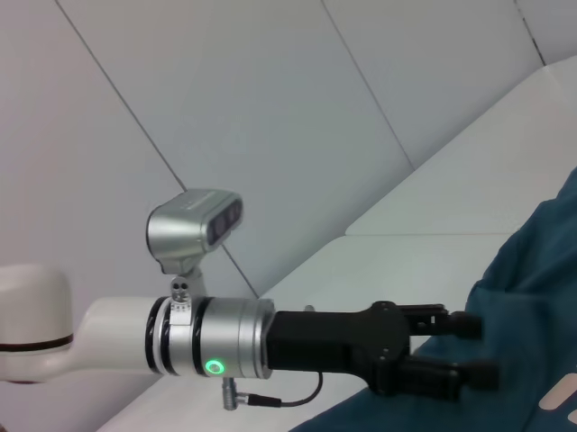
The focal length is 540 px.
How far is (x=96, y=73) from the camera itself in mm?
793

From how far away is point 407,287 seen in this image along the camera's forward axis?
2.050ft

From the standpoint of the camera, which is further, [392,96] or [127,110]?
[392,96]

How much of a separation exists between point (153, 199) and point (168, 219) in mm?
467

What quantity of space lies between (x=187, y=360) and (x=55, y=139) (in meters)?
0.500

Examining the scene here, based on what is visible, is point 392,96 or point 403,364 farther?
point 392,96

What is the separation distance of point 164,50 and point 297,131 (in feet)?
0.824

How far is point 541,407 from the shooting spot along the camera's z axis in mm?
364

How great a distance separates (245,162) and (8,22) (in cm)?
38.4

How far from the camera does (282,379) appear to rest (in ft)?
1.979

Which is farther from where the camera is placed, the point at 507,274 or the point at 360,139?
the point at 360,139

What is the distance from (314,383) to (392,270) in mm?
196

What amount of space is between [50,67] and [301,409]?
57.5 centimetres

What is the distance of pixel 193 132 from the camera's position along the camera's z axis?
2.828 feet

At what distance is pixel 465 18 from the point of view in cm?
106.4

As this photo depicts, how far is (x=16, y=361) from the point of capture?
418mm

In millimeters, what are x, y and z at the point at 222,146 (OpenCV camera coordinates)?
(-116, -117, 884)

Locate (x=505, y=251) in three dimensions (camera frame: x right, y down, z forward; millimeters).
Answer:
(201, 32, 523)

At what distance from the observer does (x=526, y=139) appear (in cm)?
82.6

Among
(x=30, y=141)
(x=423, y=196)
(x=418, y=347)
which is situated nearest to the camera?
(x=418, y=347)

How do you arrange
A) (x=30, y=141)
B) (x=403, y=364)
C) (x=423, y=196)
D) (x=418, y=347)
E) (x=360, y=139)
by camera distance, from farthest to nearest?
(x=360, y=139) > (x=423, y=196) > (x=30, y=141) > (x=418, y=347) > (x=403, y=364)

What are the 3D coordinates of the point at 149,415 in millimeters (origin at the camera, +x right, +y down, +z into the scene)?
(-191, 261, 726)

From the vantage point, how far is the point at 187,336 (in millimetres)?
402
